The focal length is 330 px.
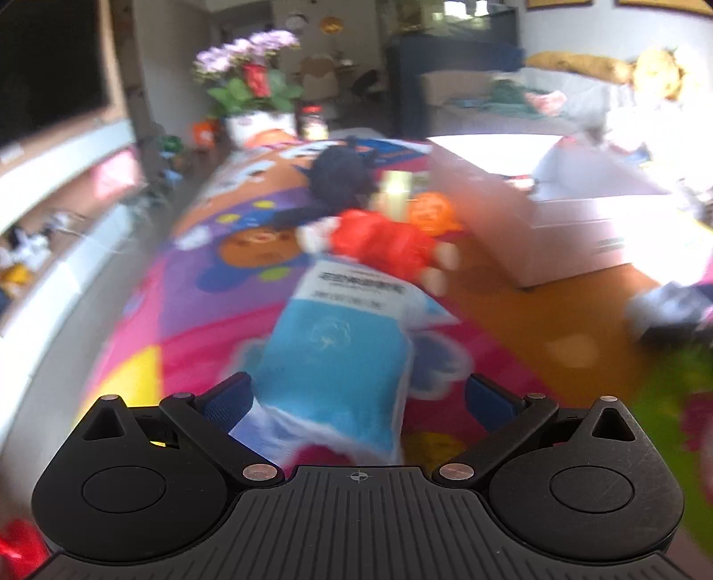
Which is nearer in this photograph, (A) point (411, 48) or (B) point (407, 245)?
(B) point (407, 245)

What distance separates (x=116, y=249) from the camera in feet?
5.310

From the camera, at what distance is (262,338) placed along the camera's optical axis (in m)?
0.207

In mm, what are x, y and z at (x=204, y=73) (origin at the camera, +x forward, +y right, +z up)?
(944, -566, 820)

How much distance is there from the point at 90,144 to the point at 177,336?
83.77 inches

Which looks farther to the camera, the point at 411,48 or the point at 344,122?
the point at 344,122

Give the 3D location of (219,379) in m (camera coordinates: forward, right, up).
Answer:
(0.178, -0.080, -0.049)

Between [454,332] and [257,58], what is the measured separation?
124.7cm

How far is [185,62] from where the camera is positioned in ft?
9.729

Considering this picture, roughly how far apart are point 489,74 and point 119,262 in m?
2.454

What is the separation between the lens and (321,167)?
31.5 centimetres

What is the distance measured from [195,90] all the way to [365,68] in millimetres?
2344

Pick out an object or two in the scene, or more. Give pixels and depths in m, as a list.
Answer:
- black plush [341, 174]: 0.308 m
- red doll [383, 246]: 0.220 m
- orange pumpkin toy [430, 214]: 0.284 m

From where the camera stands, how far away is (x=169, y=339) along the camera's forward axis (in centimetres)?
20.5

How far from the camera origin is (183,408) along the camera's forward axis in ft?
0.269

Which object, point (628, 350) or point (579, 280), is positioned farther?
point (579, 280)

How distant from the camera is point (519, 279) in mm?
223

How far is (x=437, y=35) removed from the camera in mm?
1749
